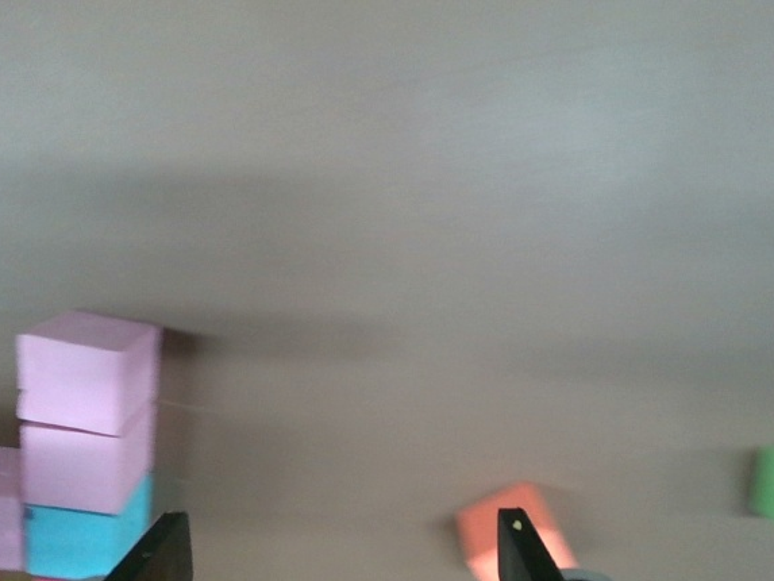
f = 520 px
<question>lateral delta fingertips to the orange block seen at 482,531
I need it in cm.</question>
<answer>Right 9.0 cm.</answer>
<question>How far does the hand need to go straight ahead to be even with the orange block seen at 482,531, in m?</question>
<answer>0.215 m.</answer>
